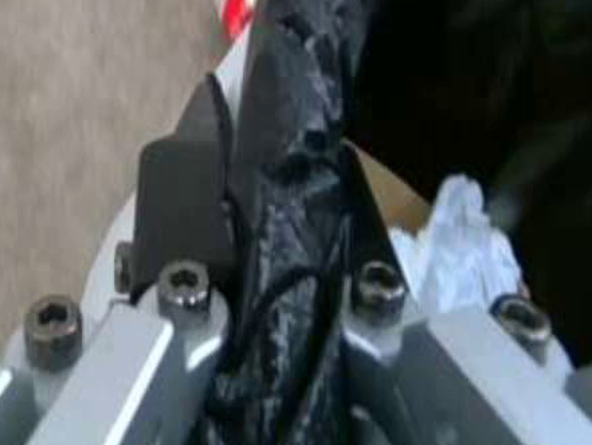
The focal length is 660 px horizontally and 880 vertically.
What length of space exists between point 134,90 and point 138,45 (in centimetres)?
3.5

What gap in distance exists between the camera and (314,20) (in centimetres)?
11.4

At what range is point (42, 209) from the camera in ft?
1.508

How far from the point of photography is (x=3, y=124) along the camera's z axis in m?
0.470

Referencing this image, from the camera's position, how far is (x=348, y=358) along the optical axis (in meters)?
0.104

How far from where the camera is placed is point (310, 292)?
0.105m

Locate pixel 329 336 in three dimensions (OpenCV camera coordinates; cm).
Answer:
(0.5, 1.3, 10.4)

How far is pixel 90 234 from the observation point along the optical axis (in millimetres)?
467

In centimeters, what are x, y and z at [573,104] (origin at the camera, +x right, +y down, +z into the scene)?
(8.4, -2.8, 21.8)

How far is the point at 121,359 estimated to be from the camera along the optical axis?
0.279ft

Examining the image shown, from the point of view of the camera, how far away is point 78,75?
0.504 m

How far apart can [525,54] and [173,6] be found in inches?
15.75

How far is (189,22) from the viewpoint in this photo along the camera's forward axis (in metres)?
0.555

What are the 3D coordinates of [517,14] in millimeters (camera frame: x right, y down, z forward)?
(65, -47, 205)
